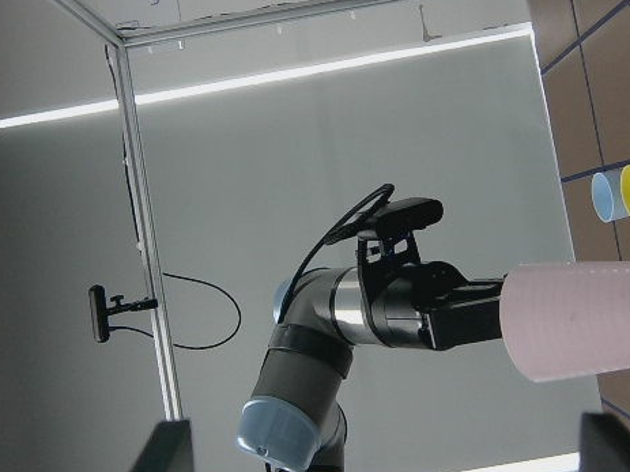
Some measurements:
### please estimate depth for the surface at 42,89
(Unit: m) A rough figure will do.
2.36 metres.

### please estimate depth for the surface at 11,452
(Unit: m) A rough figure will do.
2.38 metres.

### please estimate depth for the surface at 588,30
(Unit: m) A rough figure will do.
1.07 metres.

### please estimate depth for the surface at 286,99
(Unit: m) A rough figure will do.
2.15 metres.

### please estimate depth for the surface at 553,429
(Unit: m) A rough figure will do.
2.01 metres.

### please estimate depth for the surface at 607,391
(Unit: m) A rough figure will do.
1.32 metres.

